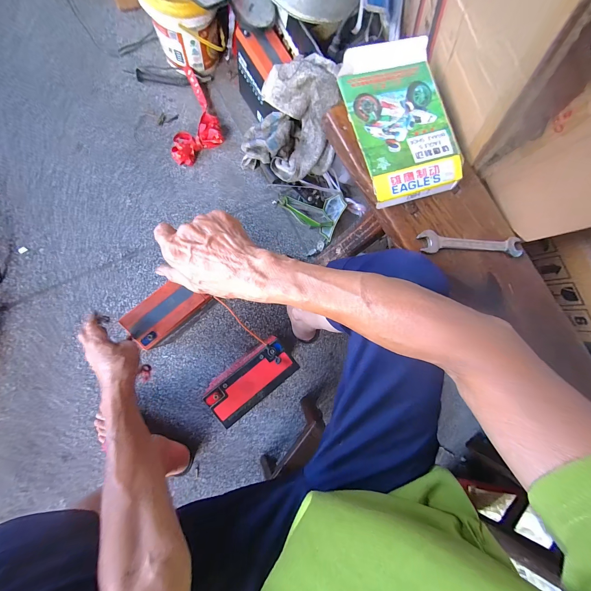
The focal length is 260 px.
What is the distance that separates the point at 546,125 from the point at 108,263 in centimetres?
83.0

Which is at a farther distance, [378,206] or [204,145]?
[204,145]

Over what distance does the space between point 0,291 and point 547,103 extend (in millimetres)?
1024

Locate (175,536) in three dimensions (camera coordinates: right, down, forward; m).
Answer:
(-0.124, 0.249, 0.269)

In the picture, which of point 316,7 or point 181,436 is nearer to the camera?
point 316,7

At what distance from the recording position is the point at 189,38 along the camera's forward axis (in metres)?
0.64

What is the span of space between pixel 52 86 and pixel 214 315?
749 millimetres

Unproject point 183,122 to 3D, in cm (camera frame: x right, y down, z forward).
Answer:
(-31.1, -47.9, 72.2)

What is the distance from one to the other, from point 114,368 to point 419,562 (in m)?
0.40

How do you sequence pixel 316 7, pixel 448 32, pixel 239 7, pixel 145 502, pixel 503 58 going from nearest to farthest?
1. pixel 503 58
2. pixel 145 502
3. pixel 448 32
4. pixel 316 7
5. pixel 239 7

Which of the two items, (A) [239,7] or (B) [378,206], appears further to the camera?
(A) [239,7]

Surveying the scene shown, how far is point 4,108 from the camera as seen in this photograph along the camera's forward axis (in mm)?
673

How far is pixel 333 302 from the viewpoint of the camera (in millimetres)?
233

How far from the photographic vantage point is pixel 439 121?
0.33m

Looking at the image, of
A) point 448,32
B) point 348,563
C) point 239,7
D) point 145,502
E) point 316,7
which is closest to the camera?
point 348,563

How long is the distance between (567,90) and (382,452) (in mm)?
448

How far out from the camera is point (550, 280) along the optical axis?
48.7cm

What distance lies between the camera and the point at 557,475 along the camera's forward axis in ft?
0.50

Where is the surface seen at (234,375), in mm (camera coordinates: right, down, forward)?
(-120, 157, 509)

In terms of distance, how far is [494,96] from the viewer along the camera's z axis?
0.890 feet

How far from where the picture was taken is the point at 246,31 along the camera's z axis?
587 millimetres

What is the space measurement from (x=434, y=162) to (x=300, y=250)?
445 mm

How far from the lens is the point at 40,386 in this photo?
59.9 centimetres
